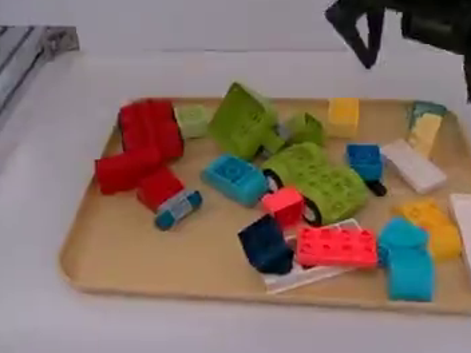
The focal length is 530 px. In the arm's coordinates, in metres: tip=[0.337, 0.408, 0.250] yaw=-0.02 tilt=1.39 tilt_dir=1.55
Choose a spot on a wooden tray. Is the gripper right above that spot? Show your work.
Wooden tray: at (114, 252)
Going straight down, the gripper lands: below the picture
Error right in the picture ≈ -0.111 m
Error up in the picture ≈ 0.250 m
Picture right, in the arm's axes = (cos(yaw), sin(yaw)) = (cos(-0.02), sin(-0.02)) = (1.000, -0.020)
Picture up, in the arm's axes = (-sin(yaw), cos(yaw)) = (0.020, 1.000)
Move = error right * picture right + error up * picture up = -0.111 * (1.000, -0.020) + 0.250 * (0.020, 1.000) = (-0.106, 0.252) m
New position = tip + move = (0.337, 0.408) + (-0.106, 0.252) = (0.231, 0.660) m
Length of the move = sqrt((-0.106)^2 + 0.252^2) = 0.273 m
Lined up (within 0.02 m)? 0.273 >= 0.02, so no
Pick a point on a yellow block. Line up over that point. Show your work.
Yellow block: at (423, 213)
Going straight down, the gripper lands: below the picture
Error right in the picture ≈ 0.160 m
Error up in the picture ≈ 0.266 m
Picture right, in the arm's axes = (cos(yaw), sin(yaw)) = (cos(-0.02), sin(-0.02)) = (1.000, -0.020)
Picture up, in the arm's axes = (-sin(yaw), cos(yaw)) = (0.020, 1.000)
Move = error right * picture right + error up * picture up = 0.160 * (1.000, -0.020) + 0.266 * (0.020, 1.000) = (0.165, 0.263) m
New position = tip + move = (0.337, 0.408) + (0.165, 0.263) = (0.502, 0.671) m
Length of the move = sqrt(0.165^2 + 0.263^2) = 0.310 m
Lined up to begin with (within 0.02 m)? 0.310 >= 0.02, so no
